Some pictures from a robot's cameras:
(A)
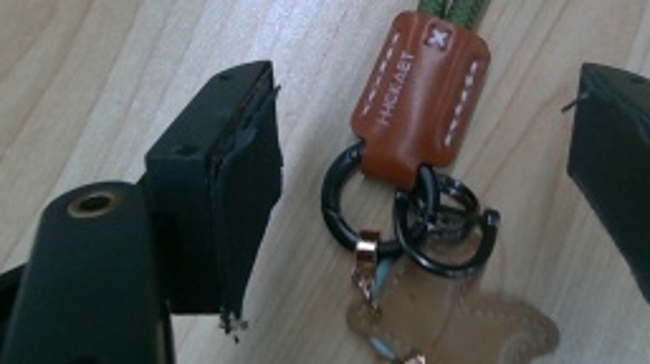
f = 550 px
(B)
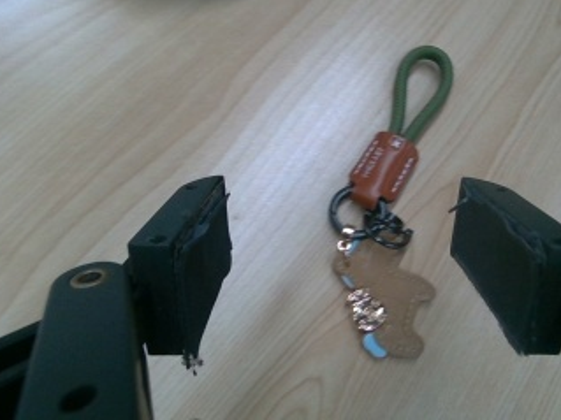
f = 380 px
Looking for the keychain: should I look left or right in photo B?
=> right
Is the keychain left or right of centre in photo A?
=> right
